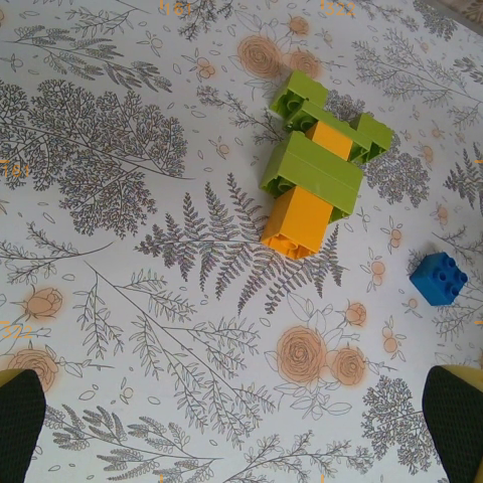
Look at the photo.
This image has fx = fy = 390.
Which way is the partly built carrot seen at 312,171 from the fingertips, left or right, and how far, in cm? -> 5.9 to the right
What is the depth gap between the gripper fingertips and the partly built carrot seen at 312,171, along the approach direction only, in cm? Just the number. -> 20.2
